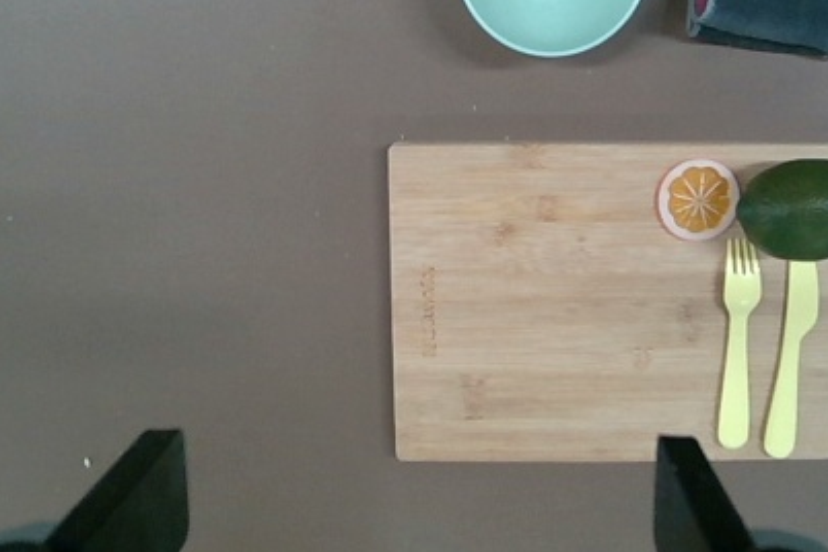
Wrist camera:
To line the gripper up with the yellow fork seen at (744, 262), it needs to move twenty centimetres right.
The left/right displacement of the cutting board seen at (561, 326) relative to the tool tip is seven centimetres right.
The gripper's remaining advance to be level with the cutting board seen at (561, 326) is forty centimetres.
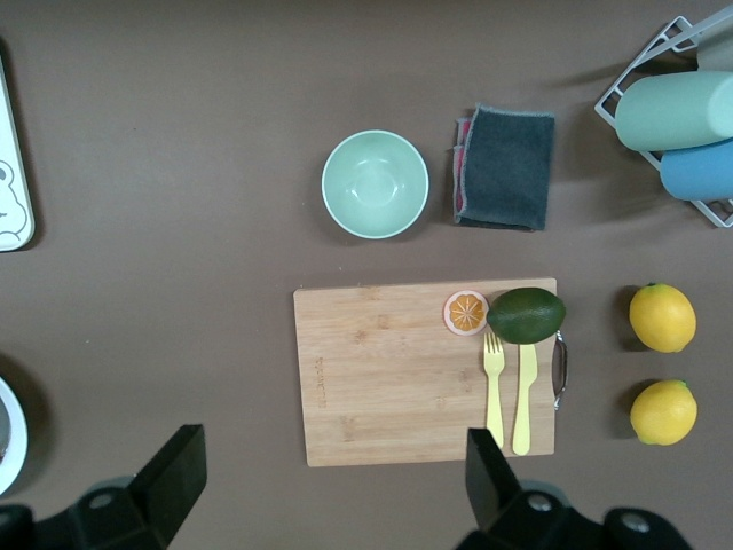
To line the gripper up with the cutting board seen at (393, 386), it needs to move five centimetres right.
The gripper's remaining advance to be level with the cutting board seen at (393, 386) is forty centimetres.
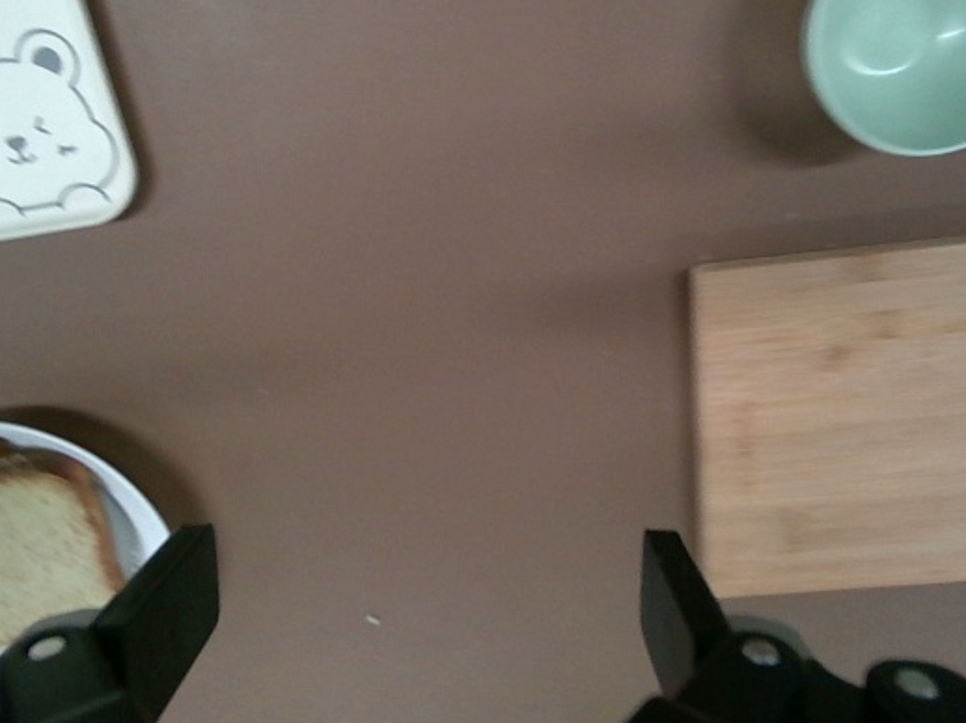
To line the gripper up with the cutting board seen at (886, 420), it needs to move twenty-six centimetres right.
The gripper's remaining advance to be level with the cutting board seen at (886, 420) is twenty-eight centimetres.
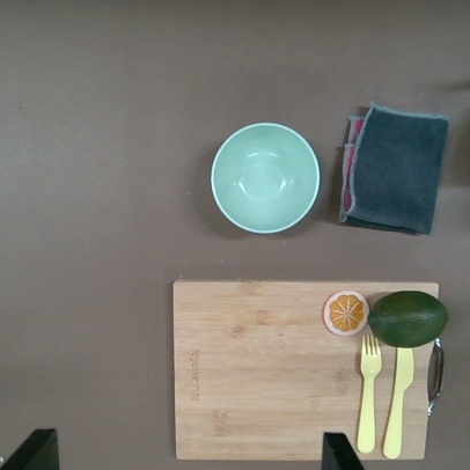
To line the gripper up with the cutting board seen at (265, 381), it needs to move seven centimetres right.
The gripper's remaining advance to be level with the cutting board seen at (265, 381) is forty centimetres.
